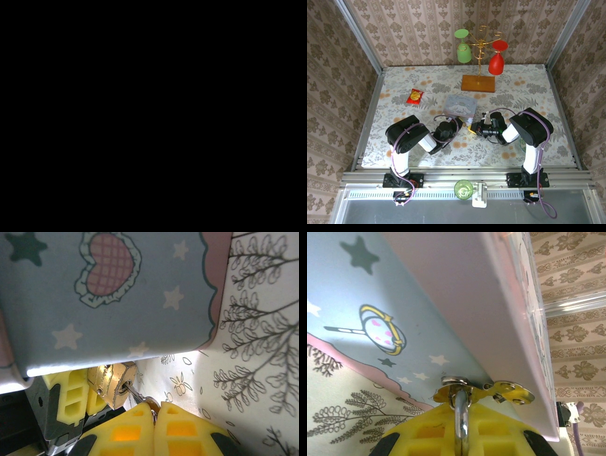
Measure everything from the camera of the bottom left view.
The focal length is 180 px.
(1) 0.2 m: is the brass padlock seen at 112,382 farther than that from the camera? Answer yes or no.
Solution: No
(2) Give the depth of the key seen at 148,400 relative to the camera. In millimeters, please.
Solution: That's 90 mm.
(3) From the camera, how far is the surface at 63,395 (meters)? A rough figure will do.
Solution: I'd say 0.10 m.
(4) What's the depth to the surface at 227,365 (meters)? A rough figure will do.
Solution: 0.06 m from the camera.
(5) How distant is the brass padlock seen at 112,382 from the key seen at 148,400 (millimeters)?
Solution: Roughly 23 mm in a straight line.
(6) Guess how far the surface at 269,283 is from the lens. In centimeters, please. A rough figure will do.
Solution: The camera is 5 cm from the surface at 269,283.
